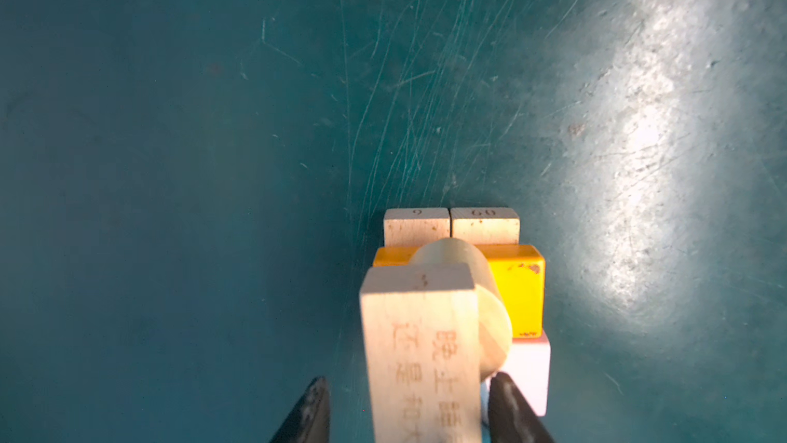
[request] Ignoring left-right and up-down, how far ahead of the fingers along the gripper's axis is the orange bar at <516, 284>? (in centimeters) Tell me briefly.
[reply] 3.0 centimetres ahead.
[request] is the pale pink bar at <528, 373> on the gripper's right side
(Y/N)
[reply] Y
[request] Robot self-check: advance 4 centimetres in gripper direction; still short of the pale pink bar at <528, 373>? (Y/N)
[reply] N
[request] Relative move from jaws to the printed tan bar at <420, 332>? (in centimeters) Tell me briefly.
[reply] Approximately 0.3 centimetres right, 2.5 centimetres up and 0.6 centimetres back.
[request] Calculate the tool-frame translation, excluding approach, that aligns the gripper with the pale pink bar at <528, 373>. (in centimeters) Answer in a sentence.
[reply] In the end effector's frame, pointing the fingers straight at the pale pink bar at <528, 373> calls for a shift of 4.3 centimetres right and 2.2 centimetres down.
